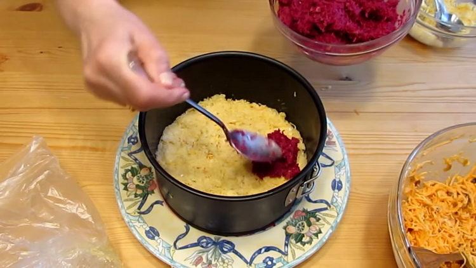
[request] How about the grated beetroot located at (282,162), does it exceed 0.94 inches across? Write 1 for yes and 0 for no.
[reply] 1
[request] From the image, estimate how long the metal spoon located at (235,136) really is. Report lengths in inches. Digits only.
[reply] 7.0
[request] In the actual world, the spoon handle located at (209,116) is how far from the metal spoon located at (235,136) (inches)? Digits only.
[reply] 1.6
